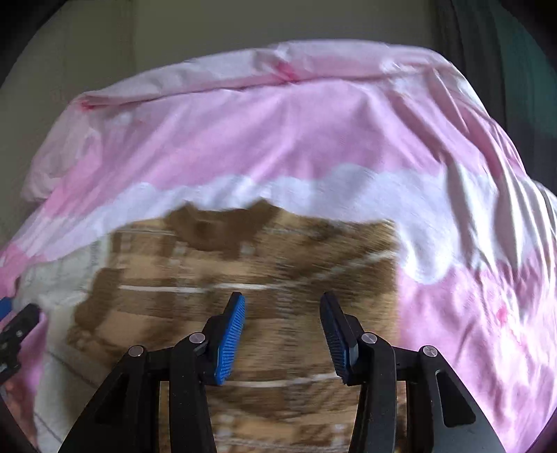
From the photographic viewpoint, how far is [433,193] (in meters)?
0.20

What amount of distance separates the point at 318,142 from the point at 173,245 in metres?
0.23

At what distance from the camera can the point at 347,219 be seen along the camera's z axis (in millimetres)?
216

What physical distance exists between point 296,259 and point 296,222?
0.150 feet

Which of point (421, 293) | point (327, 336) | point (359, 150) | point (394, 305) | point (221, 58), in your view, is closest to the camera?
point (327, 336)

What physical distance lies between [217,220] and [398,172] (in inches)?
8.63

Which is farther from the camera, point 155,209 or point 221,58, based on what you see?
point 221,58

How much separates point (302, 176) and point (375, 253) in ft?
0.47

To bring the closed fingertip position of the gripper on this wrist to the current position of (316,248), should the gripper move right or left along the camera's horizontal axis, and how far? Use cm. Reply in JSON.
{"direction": "right", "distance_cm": 3.1}

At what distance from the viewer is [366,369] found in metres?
0.07

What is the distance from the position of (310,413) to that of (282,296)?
0.09 metres

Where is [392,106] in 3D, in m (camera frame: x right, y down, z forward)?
(0.206, -0.248, 0.304)

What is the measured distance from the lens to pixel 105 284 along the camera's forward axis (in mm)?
183

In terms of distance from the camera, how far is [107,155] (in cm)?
39.7

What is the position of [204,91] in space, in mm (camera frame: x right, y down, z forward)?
(-163, -316, 357)

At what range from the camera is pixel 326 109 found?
0.987 feet

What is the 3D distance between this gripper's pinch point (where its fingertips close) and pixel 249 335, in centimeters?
5.0

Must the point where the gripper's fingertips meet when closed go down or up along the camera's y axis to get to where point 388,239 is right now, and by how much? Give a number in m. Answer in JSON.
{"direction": "up", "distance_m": 0.036}

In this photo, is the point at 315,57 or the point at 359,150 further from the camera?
the point at 315,57

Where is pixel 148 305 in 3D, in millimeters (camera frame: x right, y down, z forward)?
(-126, 62, 170)

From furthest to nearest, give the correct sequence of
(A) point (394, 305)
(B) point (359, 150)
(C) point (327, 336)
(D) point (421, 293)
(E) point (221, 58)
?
(E) point (221, 58), (B) point (359, 150), (D) point (421, 293), (A) point (394, 305), (C) point (327, 336)

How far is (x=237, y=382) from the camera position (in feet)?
0.42

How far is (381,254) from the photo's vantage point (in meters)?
0.15

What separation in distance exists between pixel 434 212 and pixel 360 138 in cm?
13.9

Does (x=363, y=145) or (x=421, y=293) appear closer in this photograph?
(x=421, y=293)

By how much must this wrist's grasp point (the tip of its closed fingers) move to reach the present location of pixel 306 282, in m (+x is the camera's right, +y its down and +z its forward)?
(0.019, -0.003, 0.036)

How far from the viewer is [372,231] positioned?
0.16 meters
